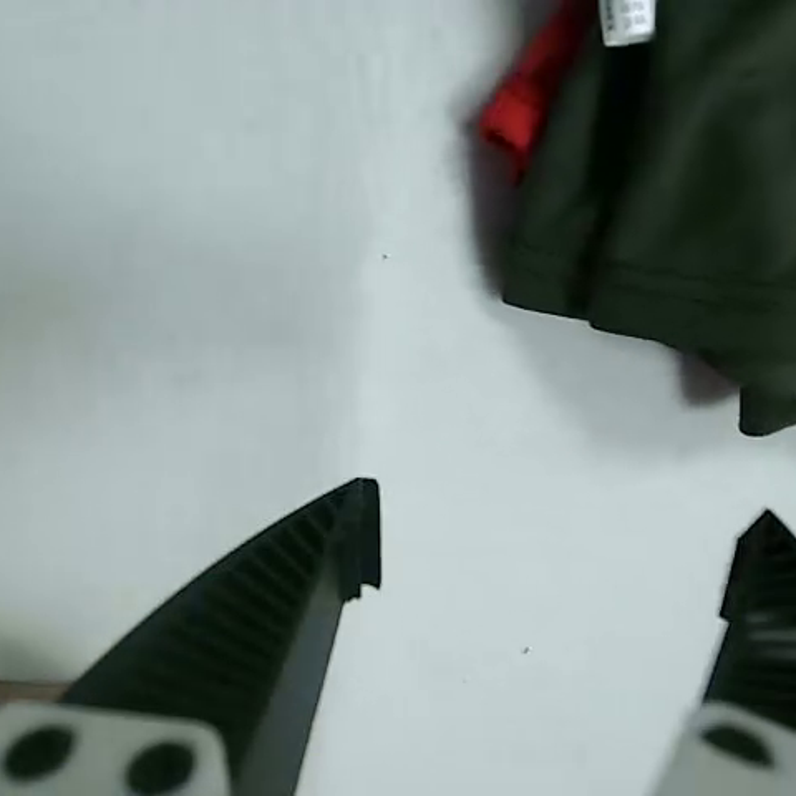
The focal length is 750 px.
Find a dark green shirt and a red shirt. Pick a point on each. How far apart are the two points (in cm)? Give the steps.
Dark green shirt: pixel (733, 166), depth ≈ 18.1 cm
Red shirt: pixel (526, 90), depth ≈ 19.6 cm
Offset in the image plane ≈ 5.3 cm
Depth offset = 19.6 − 18.1 = 1.5 cm
Distance = √(offset in the image plane² + depth offset²) = √(5.3² + 1.5²) = 5.5 cm
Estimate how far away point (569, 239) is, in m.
0.197
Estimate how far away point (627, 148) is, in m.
0.187
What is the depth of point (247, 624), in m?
0.096
